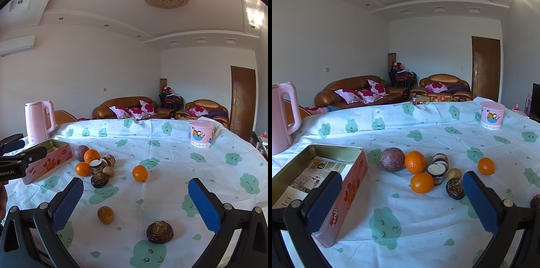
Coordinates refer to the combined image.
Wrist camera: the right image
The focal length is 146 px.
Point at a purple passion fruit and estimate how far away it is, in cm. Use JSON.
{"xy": [392, 159], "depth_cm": 27.0}
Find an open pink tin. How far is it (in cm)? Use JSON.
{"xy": [355, 182], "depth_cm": 23.5}
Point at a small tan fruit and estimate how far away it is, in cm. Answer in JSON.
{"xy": [454, 173], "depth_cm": 24.6}
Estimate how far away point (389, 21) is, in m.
3.908
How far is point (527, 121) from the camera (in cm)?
39.0
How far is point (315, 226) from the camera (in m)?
0.057
